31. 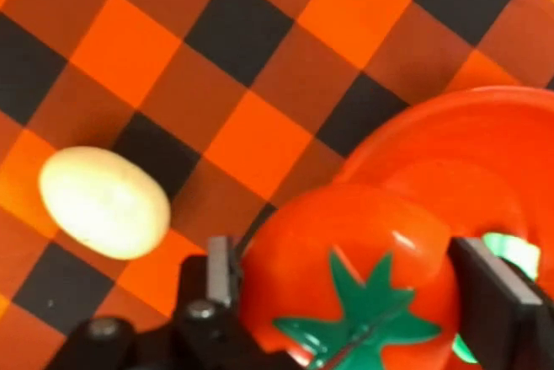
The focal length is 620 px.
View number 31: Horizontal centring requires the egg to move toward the right.
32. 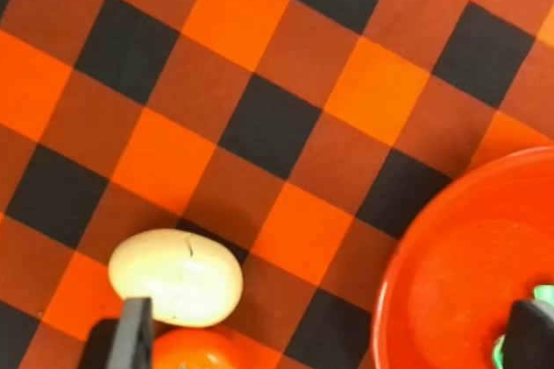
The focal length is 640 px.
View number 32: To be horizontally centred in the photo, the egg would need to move right.
